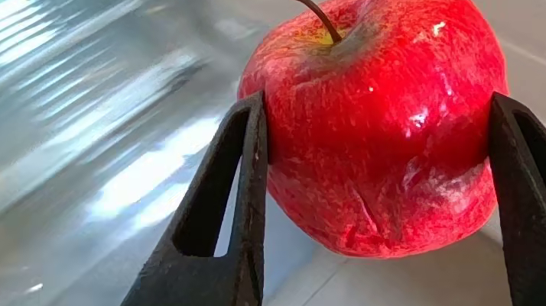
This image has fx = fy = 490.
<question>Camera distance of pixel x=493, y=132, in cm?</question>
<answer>10.0 centimeters</answer>
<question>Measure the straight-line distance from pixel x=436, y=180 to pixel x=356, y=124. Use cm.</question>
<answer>2.2 centimeters</answer>
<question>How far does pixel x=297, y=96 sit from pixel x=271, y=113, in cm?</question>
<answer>0.8 centimeters</answer>
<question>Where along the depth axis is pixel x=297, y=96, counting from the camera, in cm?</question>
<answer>10.8 centimeters</answer>
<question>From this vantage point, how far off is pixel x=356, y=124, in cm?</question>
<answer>9.9 centimeters</answer>
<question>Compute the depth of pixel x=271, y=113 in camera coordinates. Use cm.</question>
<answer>11.3 centimeters</answer>
